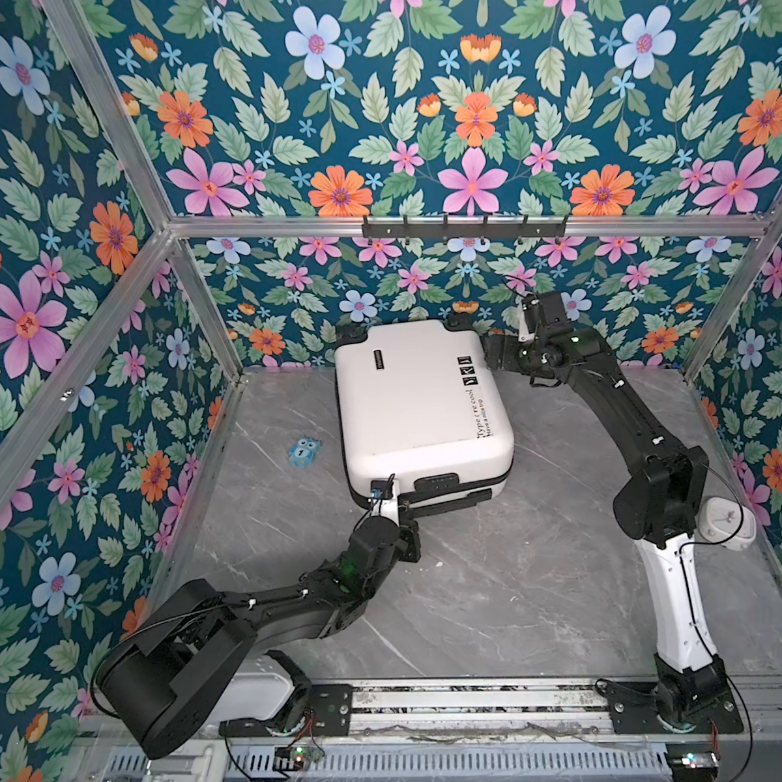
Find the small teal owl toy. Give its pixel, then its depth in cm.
(303, 454), 104.4 cm
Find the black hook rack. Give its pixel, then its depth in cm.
(445, 229), 94.1 cm
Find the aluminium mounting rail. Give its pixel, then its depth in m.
(532, 710), 0.761 m
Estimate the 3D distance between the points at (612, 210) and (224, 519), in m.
0.99
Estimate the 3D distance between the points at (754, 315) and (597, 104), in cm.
56.8
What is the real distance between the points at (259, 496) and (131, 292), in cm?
44.8
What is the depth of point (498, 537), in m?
0.94
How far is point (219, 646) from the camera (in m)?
0.44
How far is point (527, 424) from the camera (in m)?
1.11
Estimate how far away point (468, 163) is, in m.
0.86
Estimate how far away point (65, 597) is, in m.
0.73
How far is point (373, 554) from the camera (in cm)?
67.3
